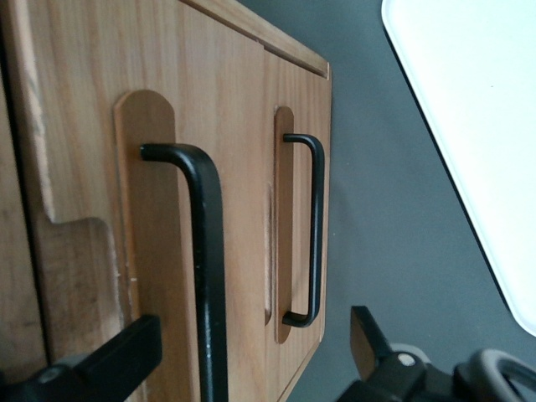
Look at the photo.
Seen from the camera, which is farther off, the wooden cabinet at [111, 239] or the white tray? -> The white tray.
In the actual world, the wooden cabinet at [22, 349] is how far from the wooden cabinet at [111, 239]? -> 45 millimeters.
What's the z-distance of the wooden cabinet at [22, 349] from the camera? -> 105 millimeters.
